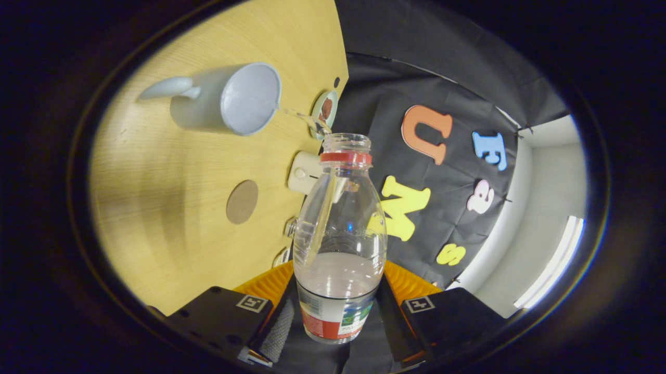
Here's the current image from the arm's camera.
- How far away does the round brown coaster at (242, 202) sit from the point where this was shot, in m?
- Around 0.306 m.
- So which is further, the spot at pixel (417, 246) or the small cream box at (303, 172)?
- The spot at pixel (417, 246).
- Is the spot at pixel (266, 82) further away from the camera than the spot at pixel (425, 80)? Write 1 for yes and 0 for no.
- 0
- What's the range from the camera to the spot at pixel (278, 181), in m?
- Around 0.438 m.
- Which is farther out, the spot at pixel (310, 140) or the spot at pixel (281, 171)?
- The spot at pixel (310, 140).
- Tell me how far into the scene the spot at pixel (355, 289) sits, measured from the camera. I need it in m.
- Around 0.085 m.
